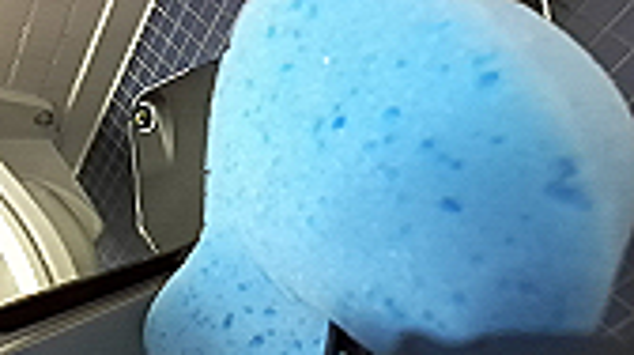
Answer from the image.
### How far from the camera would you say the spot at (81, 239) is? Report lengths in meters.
~0.668 m.

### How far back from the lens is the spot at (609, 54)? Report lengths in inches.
~19.9 in.

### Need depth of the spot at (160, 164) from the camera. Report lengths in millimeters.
~588 mm.

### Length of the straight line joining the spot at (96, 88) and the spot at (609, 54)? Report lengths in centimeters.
~119.0 cm.

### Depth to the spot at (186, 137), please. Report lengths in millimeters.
~561 mm.

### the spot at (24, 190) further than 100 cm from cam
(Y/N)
N.

